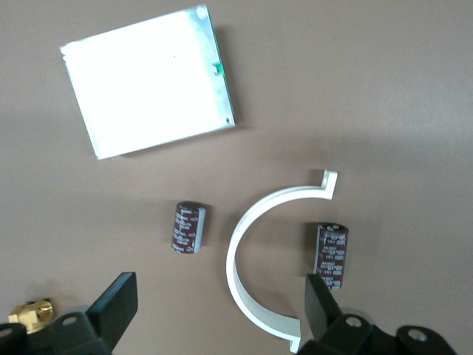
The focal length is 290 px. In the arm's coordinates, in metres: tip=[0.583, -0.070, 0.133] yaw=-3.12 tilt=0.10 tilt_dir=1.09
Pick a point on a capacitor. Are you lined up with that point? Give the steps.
Capacitor: pixel (189, 217)
Going straight down, the gripper lands at: (235, 216)
Offset right in the picture: about -0.043 m
Offset up in the picture: about 0.008 m
Picture right, in the arm's axes = (cos(yaw), sin(yaw)) = (cos(-3.12), sin(-3.12)) = (-1.000, -0.022)
Picture up, in the arm's axes = (-sin(yaw), cos(yaw)) = (0.022, -1.000)
Move = offset right * picture right + offset up * picture up = -0.043 * (-1.000, -0.022) + 0.008 * (0.022, -1.000) = (0.043, -0.007) m
Goal = tip + move = (0.583, -0.070) + (0.043, -0.007) = (0.626, -0.077) m
Length of the move = sqrt(0.043^2 + (-0.007)^2) = 0.044 m
Lined up (within 0.02 m)? 0.044 >= 0.02, so no
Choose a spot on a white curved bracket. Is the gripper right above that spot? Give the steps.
White curved bracket: pixel (284, 327)
Going straight down, the gripper lands at: (235, 216)
Offset right in the picture: about 0.051 m
Offset up in the picture: about -0.120 m
Picture right, in the arm's axes = (cos(yaw), sin(yaw)) = (cos(-3.12), sin(-3.12)) = (-1.000, -0.022)
Picture up, in the arm's axes = (-sin(yaw), cos(yaw)) = (0.022, -1.000)
Move = offset right * picture right + offset up * picture up = 0.051 * (-1.000, -0.022) + (-0.120) * (0.022, -1.000) = (-0.054, 0.119) m
Goal = tip + move = (0.583, -0.070) + (-0.054, 0.119) = (0.529, 0.049) m
Length of the move = sqrt((-0.054)^2 + 0.119^2) = 0.131 m
Lined up (within 0.02 m)? 0.131 >= 0.02, so no
